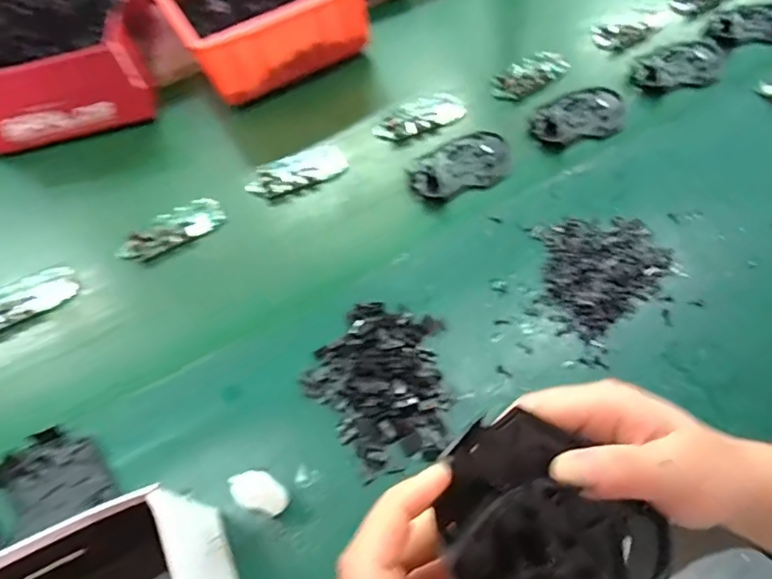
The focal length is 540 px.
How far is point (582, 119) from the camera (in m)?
0.588
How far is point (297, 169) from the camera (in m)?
0.569
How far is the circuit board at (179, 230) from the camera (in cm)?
53.5
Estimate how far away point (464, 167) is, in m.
0.560
